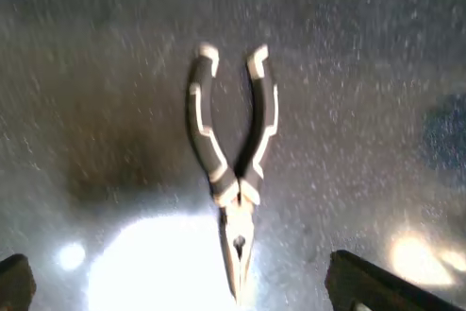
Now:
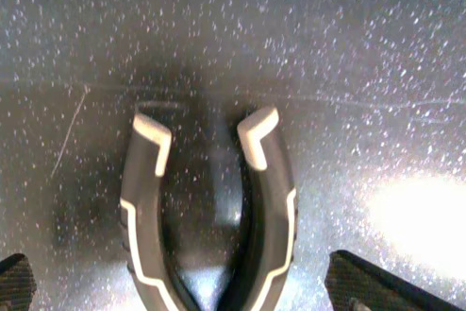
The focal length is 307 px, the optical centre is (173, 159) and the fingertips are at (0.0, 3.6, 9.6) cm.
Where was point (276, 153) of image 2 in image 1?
[268, 72]
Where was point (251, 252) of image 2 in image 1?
[255, 129]
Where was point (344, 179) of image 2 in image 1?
[301, 97]
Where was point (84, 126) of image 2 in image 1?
[169, 57]
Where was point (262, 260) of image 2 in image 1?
[262, 126]
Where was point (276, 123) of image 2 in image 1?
[267, 55]
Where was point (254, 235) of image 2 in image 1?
[257, 120]
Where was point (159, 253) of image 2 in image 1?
[210, 119]
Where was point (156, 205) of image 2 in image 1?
[210, 92]
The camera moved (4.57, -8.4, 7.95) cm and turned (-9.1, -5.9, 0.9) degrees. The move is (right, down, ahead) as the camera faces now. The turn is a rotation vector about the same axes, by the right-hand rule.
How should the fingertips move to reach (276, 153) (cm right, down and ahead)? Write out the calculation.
In image 1: (268, 72)
Lens distortion: small
Corrected for the turn = (268, 72) rotated by (9.1, 5.9, -0.9) degrees = (309, 10)
Parallax in y = 10 - 153 = -143 px
Pixels from centre = 10 - 159 = -149 px
Depth = (focal length * move down - pixels from centre * move ahead) / parallax = (307 * (-8.4) - (-149) * 7.95) / (-143) = (-2578.8 - (-1184.55)) / (-143) = -1394.25 / (-143) = 9.8 cm
Right of the camera = (x - centre x) * depth / focal length = (276 - 173) * 9.8 / 307 = 3.3 cm
Down from the camera = (y - centre y) * depth / focal length = (153 - 159) * 9.8 / 307 = -0.2 cm
From the fingertips = (right, down, depth) - fingertips = (3.3, -0.2, 9.8) - (0.0, 3.6, 9.6) = (3.3, -3.8, 0.2) cm
If I closed now, would that point be between the fingertips? no
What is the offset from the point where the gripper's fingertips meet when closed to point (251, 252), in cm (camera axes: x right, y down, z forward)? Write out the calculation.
In image 1: (255, 129)
Lens distortion: small
Corrected for the turn = (255, 129) rotated by (9.1, 5.9, -0.9) degrees = (292, 75)
Parallax in y = 75 - 252 = -177 px
Pixels from centre = 75 - 159 = -84 px
Depth = (focal length * move down - pixels from centre * move ahead) / parallax = (307 * (-8.4) - (-84) * 7.95) / (-177) = (-2578.8 - (-667.8)) / (-177) = -1911 / (-177) = 10.8 cm
Right of the camera = (x - centre x) * depth / focal length = (251 - 173) * 10.8 / 307 = 2.7 cm
Down from the camera = (y - centre y) * depth / focal length = (252 - 159) * 10.8 / 307 = 3.3 cm
From the fingertips = (right, down, depth) - fingertips = (2.7, 3.3, 10.8) - (0.0, 3.6, 9.6) = (2.7, -0.3, 1.2) cm
If I closed now, would that point be between the fingertips? maybe
